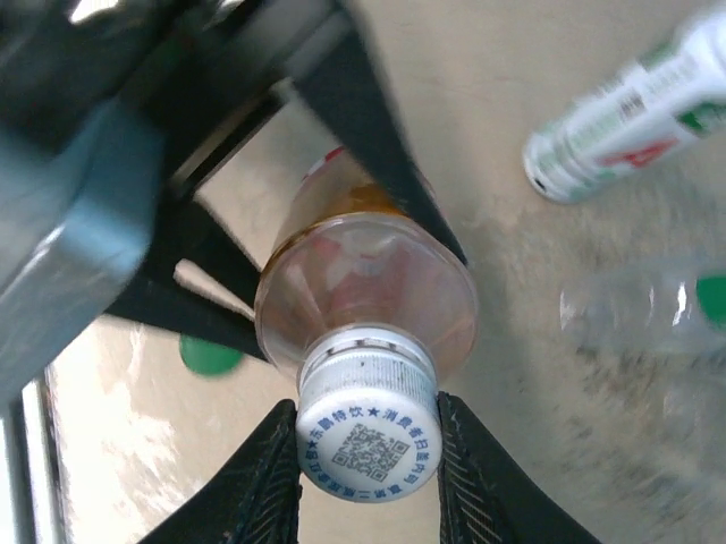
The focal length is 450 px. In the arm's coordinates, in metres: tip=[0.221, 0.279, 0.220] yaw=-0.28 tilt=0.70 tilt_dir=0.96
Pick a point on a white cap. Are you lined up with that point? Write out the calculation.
White cap: pixel (369, 427)
Spot straight below the gripper: (286, 370)
Error right in the image ≈ -0.006 m, after correcting for the viewing angle (in raw pixels, the point is right of the landing spot)
Error up in the image ≈ 0.002 m
Image right, in the arm's axes = (cos(yaw), sin(yaw)) = (cos(-0.28), sin(-0.28)) = (0.961, -0.276)
Image up, in the arm's axes = (-sin(yaw), cos(yaw)) = (0.276, 0.961)
Move = error right × image right + error up × image up = -0.006 × (0.961, -0.276) + 0.002 × (0.276, 0.961) = (-0.005, 0.004) m
New position = tip + move = (0.221, 0.279) + (-0.005, 0.004) = (0.216, 0.283) m
Distance to move = √((-0.005)² + 0.004²) = 0.006 m
Lined up (within 0.02 m)? 0.006 < 0.02, so yes
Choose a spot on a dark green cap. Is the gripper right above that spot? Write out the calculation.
Dark green cap: pixel (208, 359)
Spot straight below the gripper: (286, 370)
Error right in the image ≈ -0.051 m
Error up in the image ≈ 0.007 m
Image right, in the arm's axes = (cos(yaw), sin(yaw)) = (cos(-0.28), sin(-0.28)) = (0.961, -0.276)
Image up, in the arm's axes = (-sin(yaw), cos(yaw)) = (0.276, 0.961)
Move = error right × image right + error up × image up = -0.051 × (0.961, -0.276) + 0.007 × (0.276, 0.961) = (-0.047, 0.021) m
New position = tip + move = (0.221, 0.279) + (-0.047, 0.021) = (0.174, 0.300) m
Distance to move = √((-0.047)² + 0.021²) = 0.051 m
Lined up (within 0.02 m)? 0.051 ≥ 0.02, so no
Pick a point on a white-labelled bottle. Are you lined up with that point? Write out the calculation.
White-labelled bottle: pixel (664, 102)
Spot straight below the gripper: (286, 370)
Error right in the image ≈ 0.193 m
Error up in the image ≈ 0.149 m
Image right, in the arm's axes = (cos(yaw), sin(yaw)) = (cos(-0.28), sin(-0.28)) = (0.961, -0.276)
Image up, in the arm's axes = (-sin(yaw), cos(yaw)) = (0.276, 0.961)
Move = error right × image right + error up × image up = 0.193 × (0.961, -0.276) + 0.149 × (0.276, 0.961) = (0.227, 0.090) m
New position = tip + move = (0.221, 0.279) + (0.227, 0.090) = (0.448, 0.369) m
Distance to move = √(0.227² + 0.090²) = 0.244 m
Lined up (within 0.02 m)? 0.244 ≥ 0.02, so no
